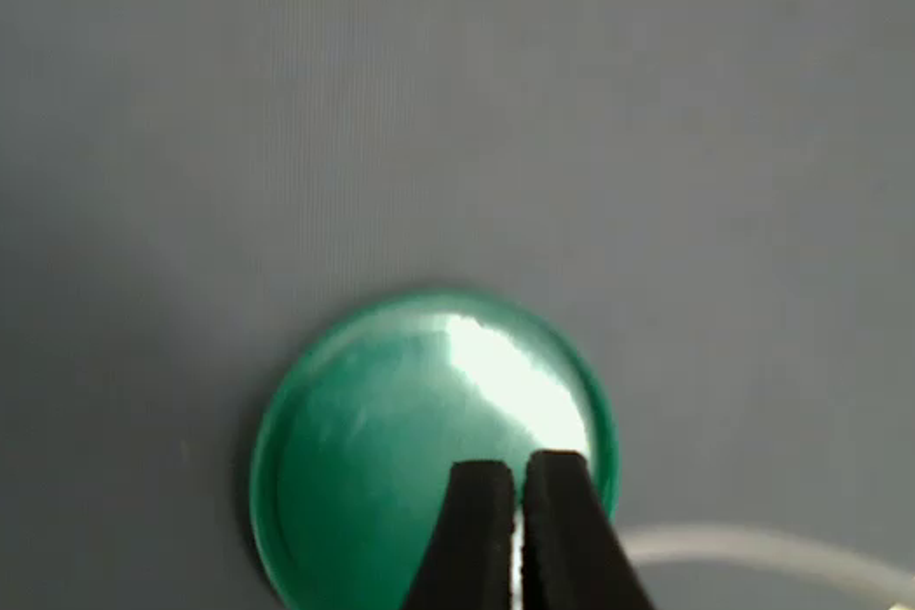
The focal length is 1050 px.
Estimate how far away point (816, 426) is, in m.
0.267
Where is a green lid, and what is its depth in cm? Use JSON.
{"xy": [433, 380], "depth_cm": 24.8}
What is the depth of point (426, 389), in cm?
24.7
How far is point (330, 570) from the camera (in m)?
0.247
